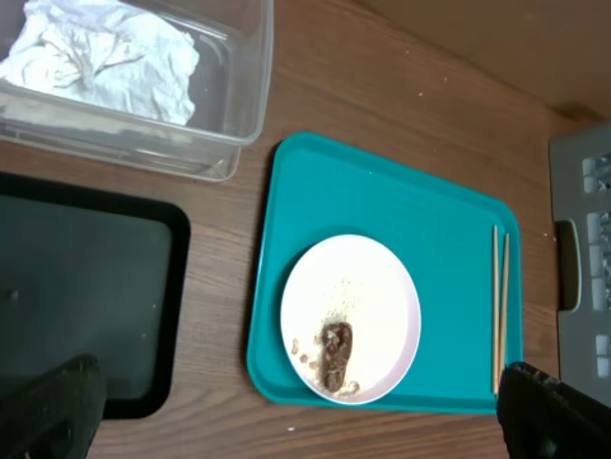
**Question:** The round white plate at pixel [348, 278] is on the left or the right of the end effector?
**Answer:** Right.

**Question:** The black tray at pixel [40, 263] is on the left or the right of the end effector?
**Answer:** Left.

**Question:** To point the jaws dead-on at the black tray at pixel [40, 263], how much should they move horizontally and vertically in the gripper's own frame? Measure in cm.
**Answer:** Left by 22.8 cm / down by 11.0 cm.

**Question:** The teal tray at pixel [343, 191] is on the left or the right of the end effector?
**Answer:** Right.

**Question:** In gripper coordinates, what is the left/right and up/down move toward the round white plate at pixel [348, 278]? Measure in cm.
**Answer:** Right by 5.2 cm / down by 19.0 cm.

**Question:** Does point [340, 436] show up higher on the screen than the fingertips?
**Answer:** No.

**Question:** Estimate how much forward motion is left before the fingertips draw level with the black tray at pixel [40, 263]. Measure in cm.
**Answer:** Roughly 23.6 cm.

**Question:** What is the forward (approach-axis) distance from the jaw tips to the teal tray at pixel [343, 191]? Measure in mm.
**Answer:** Roughly 411 mm.

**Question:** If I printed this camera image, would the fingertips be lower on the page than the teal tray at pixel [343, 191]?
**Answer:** Yes.

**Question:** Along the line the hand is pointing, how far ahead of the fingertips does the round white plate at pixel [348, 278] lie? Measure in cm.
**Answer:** Roughly 33.8 cm.

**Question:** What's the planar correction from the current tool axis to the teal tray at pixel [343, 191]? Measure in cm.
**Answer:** Right by 4.9 cm / down by 11.1 cm.

